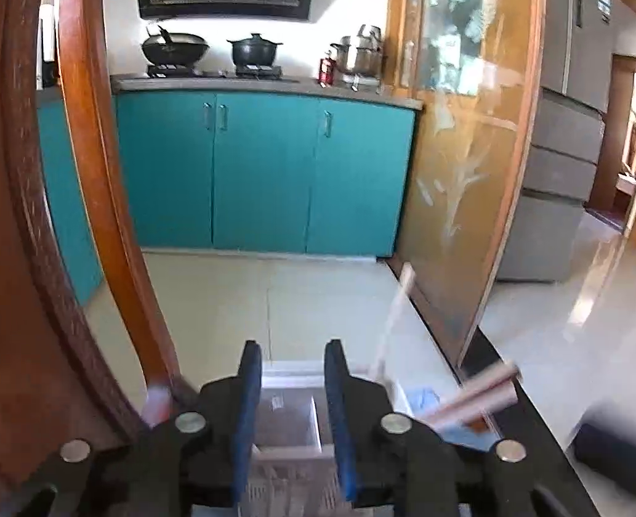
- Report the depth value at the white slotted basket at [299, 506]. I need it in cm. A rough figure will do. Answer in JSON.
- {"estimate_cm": 27}
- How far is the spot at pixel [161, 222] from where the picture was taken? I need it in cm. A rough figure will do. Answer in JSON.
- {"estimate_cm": 157}
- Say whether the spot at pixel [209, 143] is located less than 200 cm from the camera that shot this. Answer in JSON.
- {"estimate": true}
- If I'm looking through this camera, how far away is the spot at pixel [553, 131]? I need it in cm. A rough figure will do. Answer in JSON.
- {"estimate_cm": 148}
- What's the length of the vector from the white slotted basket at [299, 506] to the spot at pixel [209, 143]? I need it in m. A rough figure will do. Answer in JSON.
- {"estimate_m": 1.44}
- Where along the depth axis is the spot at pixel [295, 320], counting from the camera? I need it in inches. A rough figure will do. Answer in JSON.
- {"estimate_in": 54}
